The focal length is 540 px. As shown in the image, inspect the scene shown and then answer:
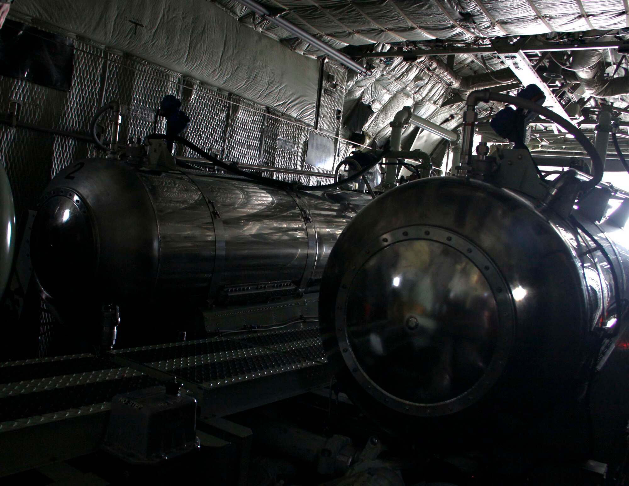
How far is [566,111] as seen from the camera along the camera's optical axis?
9.48 meters

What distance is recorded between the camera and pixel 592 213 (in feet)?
10.7

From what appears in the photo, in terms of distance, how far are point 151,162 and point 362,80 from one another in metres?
5.29

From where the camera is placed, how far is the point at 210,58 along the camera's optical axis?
20.0 feet

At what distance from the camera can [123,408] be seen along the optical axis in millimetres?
2211

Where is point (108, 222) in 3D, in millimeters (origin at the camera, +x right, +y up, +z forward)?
(-1368, 136, 3600)

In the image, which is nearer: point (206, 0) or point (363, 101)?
point (206, 0)

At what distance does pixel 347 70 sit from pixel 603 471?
7074mm

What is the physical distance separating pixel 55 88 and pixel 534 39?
5253mm

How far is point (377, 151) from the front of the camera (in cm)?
739

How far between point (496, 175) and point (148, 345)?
2277mm

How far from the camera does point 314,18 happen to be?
6105mm

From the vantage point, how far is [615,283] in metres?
2.75

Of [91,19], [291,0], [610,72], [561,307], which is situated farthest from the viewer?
[610,72]

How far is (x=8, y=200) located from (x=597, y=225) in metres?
3.33

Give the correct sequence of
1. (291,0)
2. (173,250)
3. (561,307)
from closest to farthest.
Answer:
(561,307) → (173,250) → (291,0)

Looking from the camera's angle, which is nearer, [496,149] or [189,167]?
[496,149]

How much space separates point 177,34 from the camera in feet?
18.5

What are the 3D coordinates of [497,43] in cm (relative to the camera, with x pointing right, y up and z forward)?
(224, 244, 662)

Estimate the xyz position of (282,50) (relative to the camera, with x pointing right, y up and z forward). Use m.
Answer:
(-0.42, 2.57, 7.21)

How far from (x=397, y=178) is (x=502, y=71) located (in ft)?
11.0

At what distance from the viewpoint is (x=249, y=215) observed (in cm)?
441

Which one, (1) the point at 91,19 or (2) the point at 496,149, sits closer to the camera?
(2) the point at 496,149
